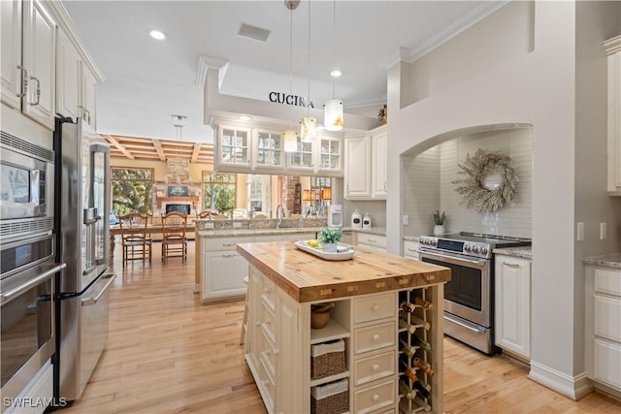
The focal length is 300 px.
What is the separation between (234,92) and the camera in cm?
471

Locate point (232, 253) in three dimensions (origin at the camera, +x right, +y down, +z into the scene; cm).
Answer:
(-99, 59, 384)

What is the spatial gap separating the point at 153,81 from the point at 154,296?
300 centimetres

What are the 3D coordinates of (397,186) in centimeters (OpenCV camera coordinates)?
(103, -24, 359)

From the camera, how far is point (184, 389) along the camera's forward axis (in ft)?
6.75

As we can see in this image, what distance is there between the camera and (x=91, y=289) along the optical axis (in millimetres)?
2082

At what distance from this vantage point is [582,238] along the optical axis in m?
2.04

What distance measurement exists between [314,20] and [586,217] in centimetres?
271

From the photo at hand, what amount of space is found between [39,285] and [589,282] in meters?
3.37

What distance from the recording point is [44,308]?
1713 millimetres

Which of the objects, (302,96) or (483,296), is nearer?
(483,296)

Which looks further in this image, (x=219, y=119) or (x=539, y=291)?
(x=219, y=119)

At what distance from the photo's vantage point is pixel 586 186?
80.8 inches

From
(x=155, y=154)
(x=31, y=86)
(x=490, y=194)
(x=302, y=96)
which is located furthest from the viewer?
(x=155, y=154)

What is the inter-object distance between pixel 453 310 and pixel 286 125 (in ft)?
9.99

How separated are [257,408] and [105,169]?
2.05 meters

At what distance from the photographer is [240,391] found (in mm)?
2043

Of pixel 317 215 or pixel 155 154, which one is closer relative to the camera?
pixel 317 215

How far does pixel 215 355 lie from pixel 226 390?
0.51 meters

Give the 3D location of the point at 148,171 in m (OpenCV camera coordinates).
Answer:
(-5.86, -1.30, 11.02)

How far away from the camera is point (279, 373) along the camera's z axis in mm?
1649

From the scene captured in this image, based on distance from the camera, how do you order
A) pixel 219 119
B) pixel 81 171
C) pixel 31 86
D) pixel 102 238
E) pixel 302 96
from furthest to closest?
pixel 302 96 → pixel 219 119 → pixel 102 238 → pixel 81 171 → pixel 31 86

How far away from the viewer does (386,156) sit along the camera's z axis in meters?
4.06
